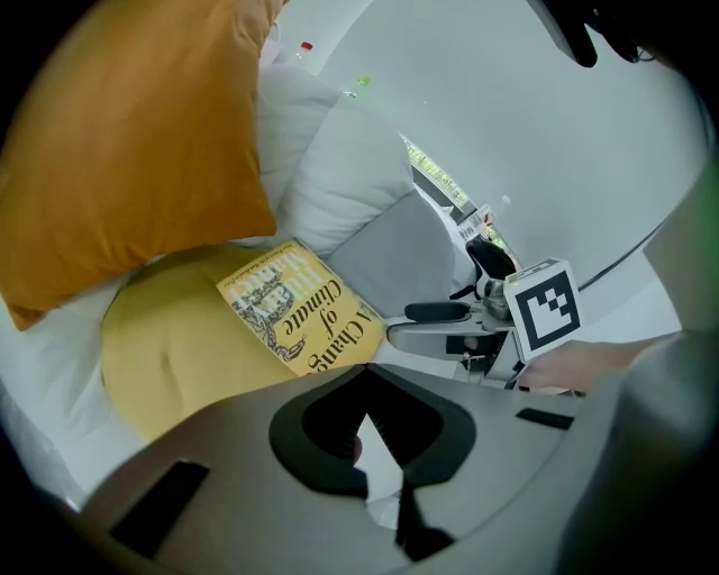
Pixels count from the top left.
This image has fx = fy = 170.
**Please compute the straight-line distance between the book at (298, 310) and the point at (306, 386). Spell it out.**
Seventeen centimetres.

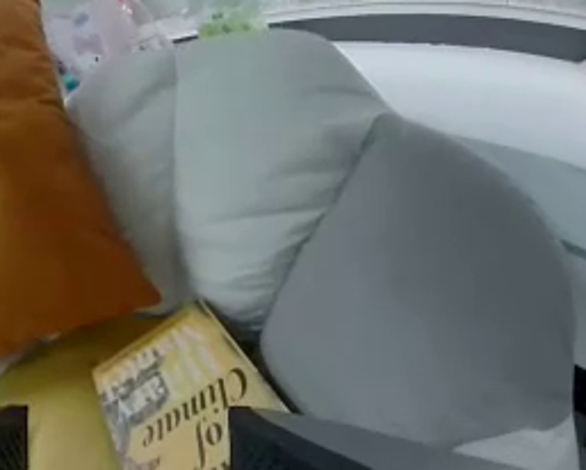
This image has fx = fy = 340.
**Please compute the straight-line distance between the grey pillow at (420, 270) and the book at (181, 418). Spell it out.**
Twenty-four centimetres.

